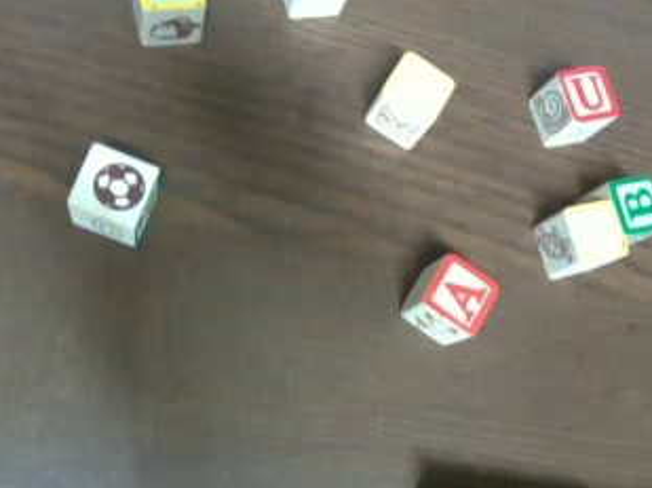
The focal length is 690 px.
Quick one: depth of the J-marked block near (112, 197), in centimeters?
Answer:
29 cm
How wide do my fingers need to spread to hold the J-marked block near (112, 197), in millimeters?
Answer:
32 mm
